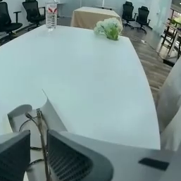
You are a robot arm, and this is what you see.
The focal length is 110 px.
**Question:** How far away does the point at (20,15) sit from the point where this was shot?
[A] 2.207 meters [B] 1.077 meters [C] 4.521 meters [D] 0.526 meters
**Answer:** [A]

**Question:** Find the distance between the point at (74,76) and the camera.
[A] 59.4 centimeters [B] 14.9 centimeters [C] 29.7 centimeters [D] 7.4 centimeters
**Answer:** [C]

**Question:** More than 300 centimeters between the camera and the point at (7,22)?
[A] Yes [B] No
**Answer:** [B]

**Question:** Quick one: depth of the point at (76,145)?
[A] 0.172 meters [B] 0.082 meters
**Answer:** [B]

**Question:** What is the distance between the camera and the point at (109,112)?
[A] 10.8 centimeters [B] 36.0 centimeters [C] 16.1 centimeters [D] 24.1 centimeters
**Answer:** [D]

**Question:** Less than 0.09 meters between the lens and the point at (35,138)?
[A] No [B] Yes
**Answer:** [A]

